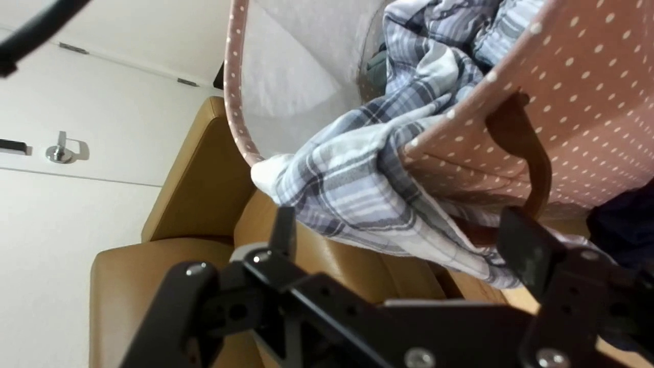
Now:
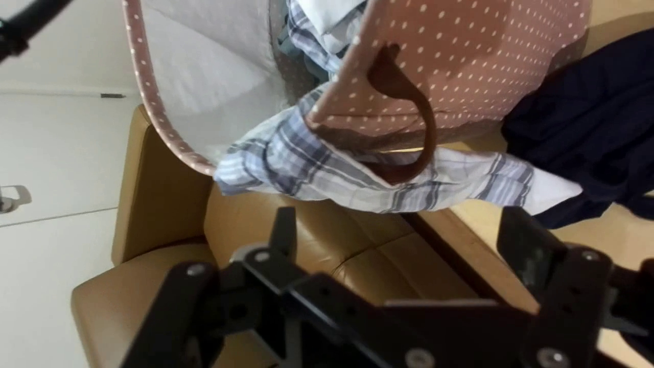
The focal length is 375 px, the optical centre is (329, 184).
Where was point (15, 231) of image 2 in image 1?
[65, 182]
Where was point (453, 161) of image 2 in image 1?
hidden
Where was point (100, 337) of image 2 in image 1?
[107, 307]
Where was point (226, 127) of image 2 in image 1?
[295, 138]
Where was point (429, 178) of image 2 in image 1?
hidden
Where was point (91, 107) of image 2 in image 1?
[167, 89]
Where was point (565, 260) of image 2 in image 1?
on the gripper
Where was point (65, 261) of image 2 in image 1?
[99, 223]
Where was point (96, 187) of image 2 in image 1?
[149, 162]
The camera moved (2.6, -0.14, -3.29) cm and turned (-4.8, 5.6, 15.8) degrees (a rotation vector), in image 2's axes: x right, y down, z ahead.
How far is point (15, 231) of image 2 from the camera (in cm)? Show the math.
Same point in image 1: (65, 182)
Lens distortion: small
Corrected for the turn = (65, 182) rotated by (4.8, -5.6, -15.8) degrees = (14, 232)
Disparity in x = 14 - 15 = -1 px, too small to triangulate
Estimated depth ~ 144.2 cm
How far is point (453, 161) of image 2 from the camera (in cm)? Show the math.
Same point in image 1: hidden, so can't triangulate
Estimated depth ~ 38.0 cm
